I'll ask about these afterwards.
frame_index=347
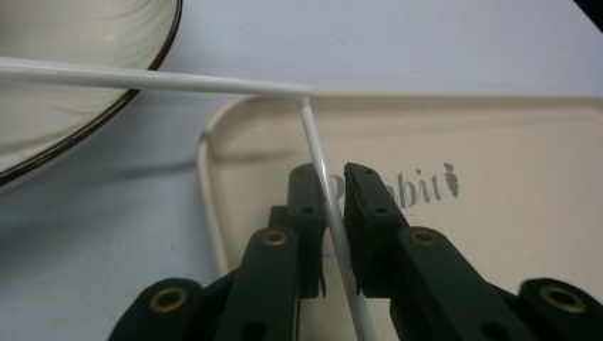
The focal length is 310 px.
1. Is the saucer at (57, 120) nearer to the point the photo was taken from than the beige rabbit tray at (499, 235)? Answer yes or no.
yes
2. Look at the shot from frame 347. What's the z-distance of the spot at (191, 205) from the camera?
106 mm
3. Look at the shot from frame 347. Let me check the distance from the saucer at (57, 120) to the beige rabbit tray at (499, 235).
193 mm
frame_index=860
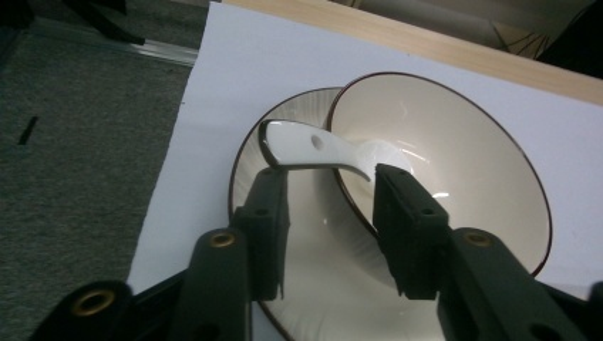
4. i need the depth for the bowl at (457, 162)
188 mm
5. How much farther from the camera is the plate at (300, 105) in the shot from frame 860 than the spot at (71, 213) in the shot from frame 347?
109 mm
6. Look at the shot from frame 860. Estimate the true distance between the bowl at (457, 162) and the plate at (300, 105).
104 mm
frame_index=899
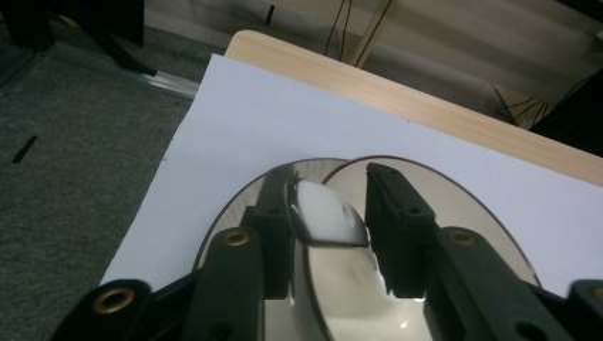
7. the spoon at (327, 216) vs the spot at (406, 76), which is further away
the spot at (406, 76)
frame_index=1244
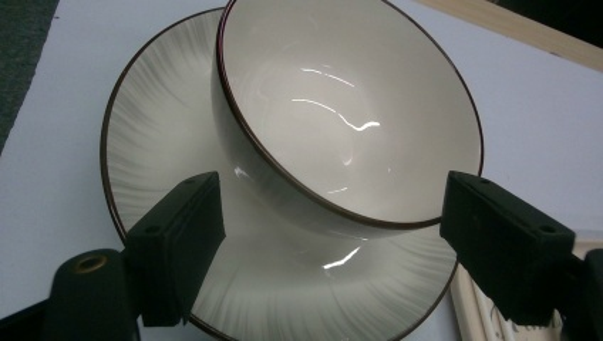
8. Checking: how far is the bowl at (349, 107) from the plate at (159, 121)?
98 mm
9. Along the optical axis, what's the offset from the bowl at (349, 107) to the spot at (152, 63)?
-35 mm
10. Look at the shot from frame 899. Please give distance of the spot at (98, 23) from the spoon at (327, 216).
1261 mm
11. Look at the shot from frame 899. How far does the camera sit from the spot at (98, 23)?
1023 mm
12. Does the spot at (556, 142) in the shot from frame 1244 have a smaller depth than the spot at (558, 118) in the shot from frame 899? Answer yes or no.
yes
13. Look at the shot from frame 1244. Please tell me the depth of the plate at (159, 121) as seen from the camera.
143 mm
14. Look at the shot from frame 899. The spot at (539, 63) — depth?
1386 mm
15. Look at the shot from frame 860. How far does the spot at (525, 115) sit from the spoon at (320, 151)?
307 mm
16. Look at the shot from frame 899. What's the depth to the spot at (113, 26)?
1037 mm
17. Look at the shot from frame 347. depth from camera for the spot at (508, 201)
172 mm
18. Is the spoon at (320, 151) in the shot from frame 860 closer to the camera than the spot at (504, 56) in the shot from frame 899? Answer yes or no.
yes
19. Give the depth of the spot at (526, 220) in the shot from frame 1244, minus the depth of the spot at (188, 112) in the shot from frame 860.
-142 mm
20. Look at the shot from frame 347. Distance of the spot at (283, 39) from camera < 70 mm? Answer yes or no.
no
